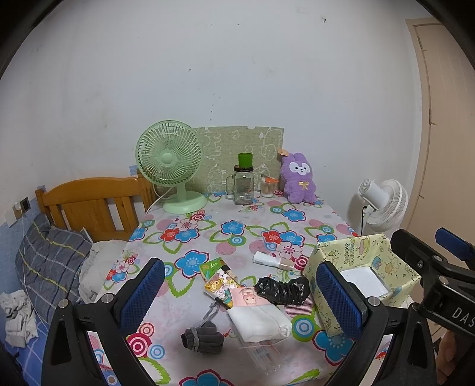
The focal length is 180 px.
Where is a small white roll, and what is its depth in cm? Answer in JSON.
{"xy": [272, 259], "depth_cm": 40.3}
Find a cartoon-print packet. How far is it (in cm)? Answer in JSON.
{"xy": [221, 282], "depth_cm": 31.2}
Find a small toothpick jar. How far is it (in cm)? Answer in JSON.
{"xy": [269, 187], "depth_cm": 74.6}
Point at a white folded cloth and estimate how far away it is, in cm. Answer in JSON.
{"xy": [259, 322], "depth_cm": 23.6}
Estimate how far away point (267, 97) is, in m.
0.655
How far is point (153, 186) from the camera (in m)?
0.671
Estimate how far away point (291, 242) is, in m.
0.487
